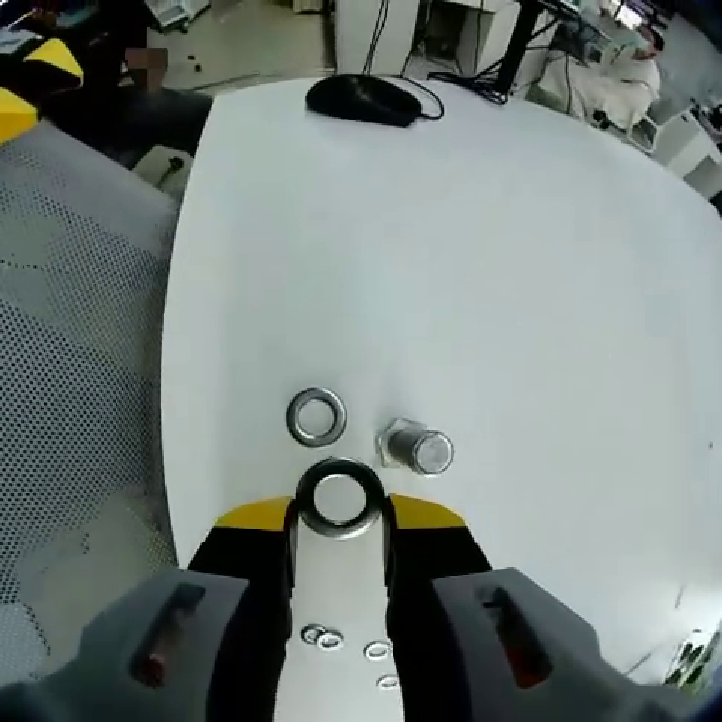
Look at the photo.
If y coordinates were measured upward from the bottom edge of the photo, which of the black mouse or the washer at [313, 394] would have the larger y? The black mouse.
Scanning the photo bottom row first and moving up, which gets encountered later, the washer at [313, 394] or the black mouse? The black mouse.
